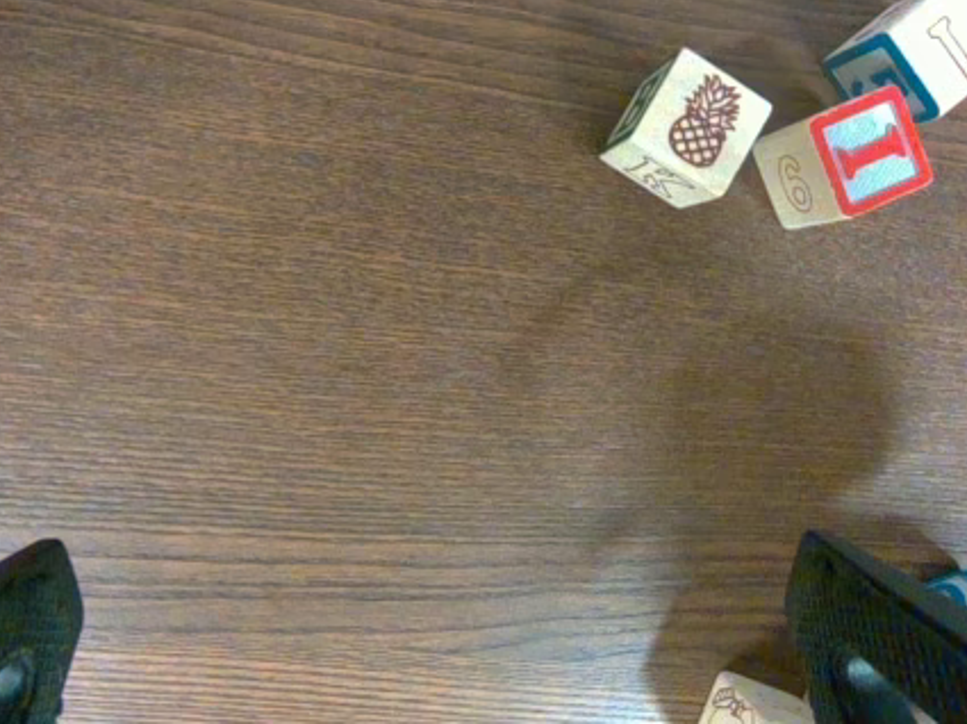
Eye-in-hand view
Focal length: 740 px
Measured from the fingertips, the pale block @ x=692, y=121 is 0.153 metres away.
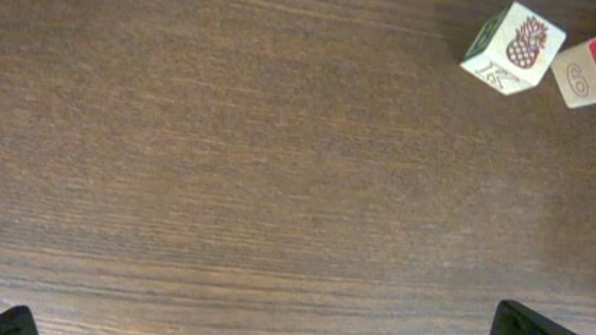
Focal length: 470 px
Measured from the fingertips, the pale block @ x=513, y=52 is 0.195 metres away.
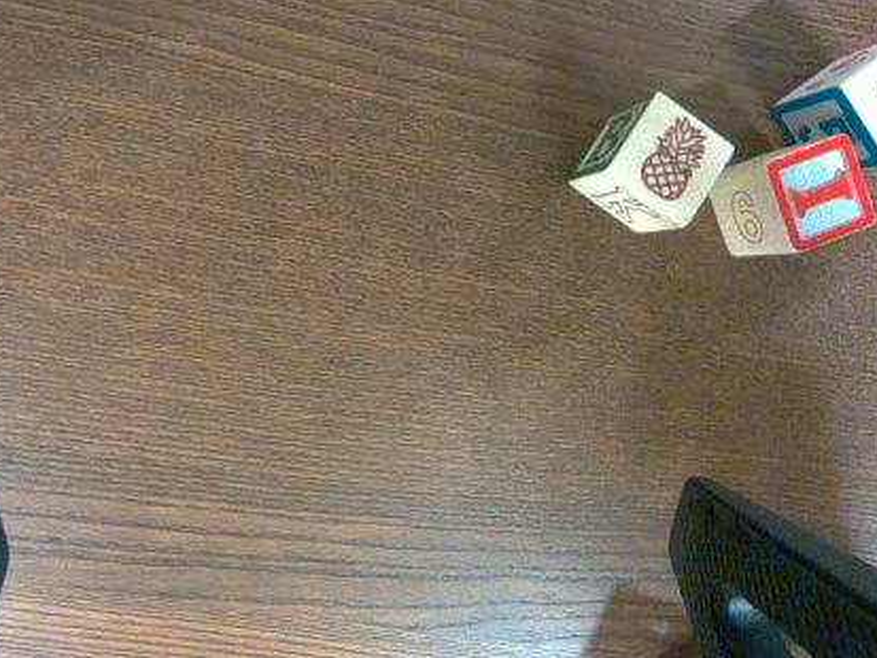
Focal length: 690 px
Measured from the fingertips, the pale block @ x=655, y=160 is 0.161 metres away.
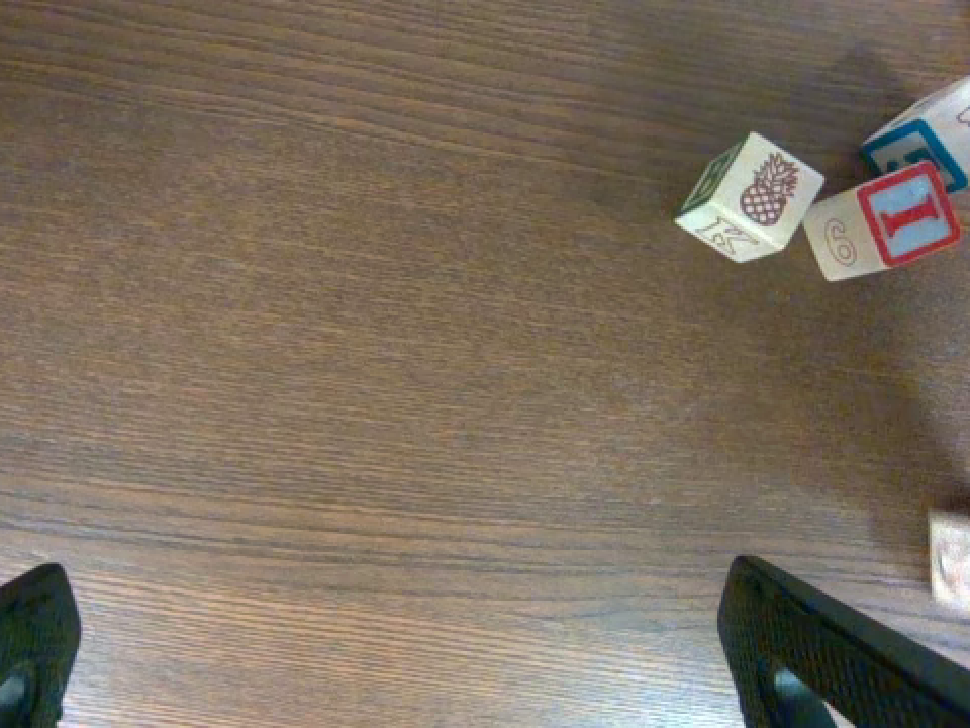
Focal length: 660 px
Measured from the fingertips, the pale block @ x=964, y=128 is 0.261 metres away.
